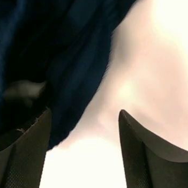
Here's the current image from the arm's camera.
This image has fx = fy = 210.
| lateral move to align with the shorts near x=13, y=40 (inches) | left 2 |
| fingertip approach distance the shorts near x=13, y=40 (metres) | 0.04 |
